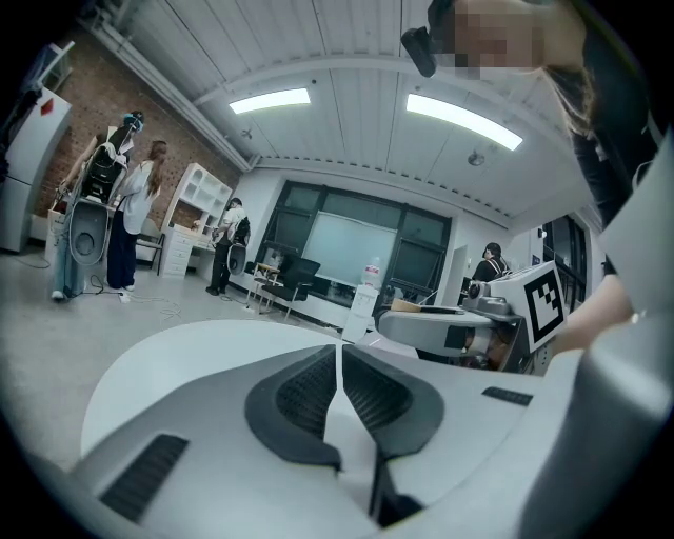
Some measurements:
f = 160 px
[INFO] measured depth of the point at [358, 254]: 2.9 m.
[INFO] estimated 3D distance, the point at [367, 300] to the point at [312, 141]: 2.7 m.
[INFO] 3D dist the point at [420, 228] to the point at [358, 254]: 1.3 m.
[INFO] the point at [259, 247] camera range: 3.1 m.
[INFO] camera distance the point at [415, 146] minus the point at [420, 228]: -1.0 m.
